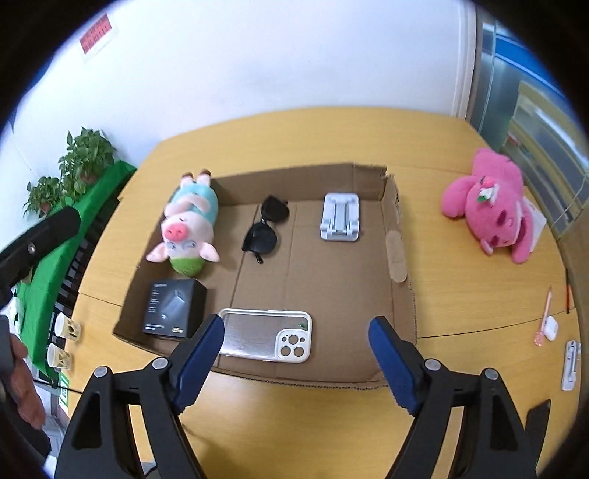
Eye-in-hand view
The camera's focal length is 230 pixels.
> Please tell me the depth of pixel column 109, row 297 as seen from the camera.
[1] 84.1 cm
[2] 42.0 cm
[2]
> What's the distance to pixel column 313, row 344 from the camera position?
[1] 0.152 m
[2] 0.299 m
[2]
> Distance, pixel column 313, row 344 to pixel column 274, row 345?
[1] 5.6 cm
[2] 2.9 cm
[1]
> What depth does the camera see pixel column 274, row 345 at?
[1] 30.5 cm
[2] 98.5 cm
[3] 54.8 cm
[1]
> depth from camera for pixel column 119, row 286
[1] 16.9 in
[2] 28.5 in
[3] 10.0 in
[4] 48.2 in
[1]
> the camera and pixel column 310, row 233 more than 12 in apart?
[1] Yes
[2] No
[1]
